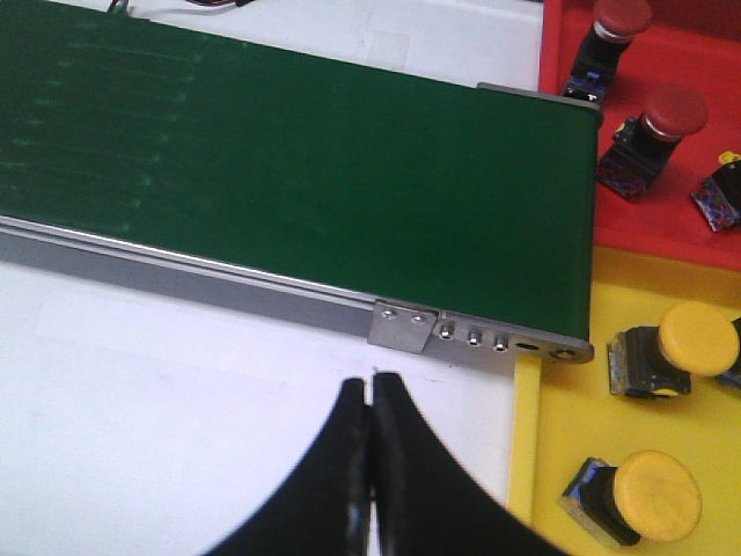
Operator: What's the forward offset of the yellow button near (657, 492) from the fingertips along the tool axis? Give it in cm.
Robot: Around 10.4 cm forward.
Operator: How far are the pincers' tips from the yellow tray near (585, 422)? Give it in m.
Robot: Around 0.263 m, I'd say.
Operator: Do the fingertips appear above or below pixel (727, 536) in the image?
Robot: The fingertips appear above pixel (727, 536) in the image.
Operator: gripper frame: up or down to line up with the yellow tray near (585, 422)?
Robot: Move down.
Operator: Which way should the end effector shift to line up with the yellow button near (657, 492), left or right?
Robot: The answer is right.
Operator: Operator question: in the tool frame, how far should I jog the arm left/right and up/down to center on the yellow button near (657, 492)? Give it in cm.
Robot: Move 12.3 cm right and 11.1 cm down.
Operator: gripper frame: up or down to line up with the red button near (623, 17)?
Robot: Move the gripper up.
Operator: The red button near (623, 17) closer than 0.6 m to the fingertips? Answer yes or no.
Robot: Yes.
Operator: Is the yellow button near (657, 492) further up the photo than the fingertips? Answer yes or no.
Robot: No.
